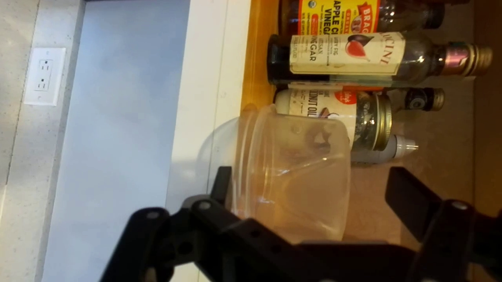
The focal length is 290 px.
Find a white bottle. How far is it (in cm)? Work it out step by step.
Position in the image: (401, 146)
Opposite edges: (355, 163), (412, 139)
Span in the image = √((412 - 355)² + (163 - 139)²) = 62 px
True span ≈ 8.2 cm
Distance = focal length · true span / span in the image = 290 · 8.2 / 62 = 38.4 cm
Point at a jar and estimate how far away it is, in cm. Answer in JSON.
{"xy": [359, 108], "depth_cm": 33.0}
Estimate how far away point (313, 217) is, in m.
0.186
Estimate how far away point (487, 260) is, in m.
0.114
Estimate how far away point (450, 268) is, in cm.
7.4
